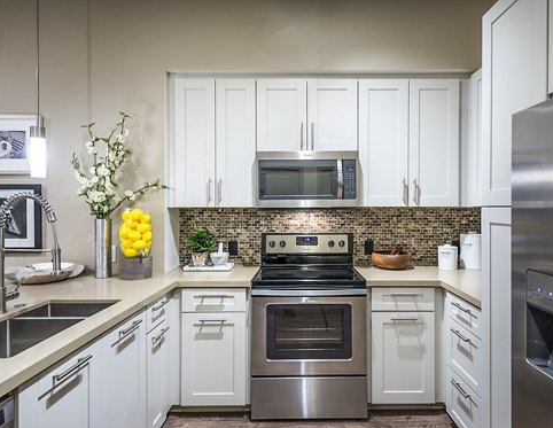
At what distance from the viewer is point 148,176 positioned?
2.88 metres

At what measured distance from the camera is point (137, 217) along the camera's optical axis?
260cm

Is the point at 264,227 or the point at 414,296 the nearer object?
the point at 414,296

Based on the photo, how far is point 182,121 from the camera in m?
2.89

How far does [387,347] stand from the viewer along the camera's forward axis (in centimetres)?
253

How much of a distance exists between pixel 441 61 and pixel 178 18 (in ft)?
6.11

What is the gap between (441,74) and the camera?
2808 mm

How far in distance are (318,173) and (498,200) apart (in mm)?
1307

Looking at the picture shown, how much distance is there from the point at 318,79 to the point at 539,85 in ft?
5.33

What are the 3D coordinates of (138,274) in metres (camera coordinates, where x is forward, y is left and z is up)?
(2.64, 0.88, -0.39)

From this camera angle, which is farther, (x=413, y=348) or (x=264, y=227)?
(x=264, y=227)

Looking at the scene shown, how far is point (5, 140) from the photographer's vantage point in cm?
287

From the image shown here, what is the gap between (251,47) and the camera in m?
2.83

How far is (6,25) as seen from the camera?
2876 mm

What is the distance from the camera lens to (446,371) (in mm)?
2447

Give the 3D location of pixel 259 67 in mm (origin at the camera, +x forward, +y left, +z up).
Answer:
(2820, 113, 1027)

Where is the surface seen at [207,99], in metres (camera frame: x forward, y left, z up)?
(2.87, 0.48, 0.81)

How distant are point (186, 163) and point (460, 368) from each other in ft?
7.18

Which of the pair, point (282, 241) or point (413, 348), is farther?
point (282, 241)

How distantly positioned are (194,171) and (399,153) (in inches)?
57.4

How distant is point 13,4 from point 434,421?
12.9ft
